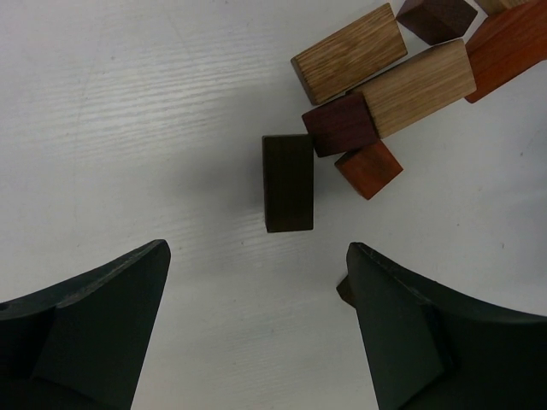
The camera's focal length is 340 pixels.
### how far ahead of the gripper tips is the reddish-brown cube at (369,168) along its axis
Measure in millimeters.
around 68 millimeters

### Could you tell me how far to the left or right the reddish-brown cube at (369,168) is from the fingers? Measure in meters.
0.07 meters right

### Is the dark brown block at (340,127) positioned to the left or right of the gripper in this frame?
right

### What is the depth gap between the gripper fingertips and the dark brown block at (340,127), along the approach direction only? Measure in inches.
around 3 inches

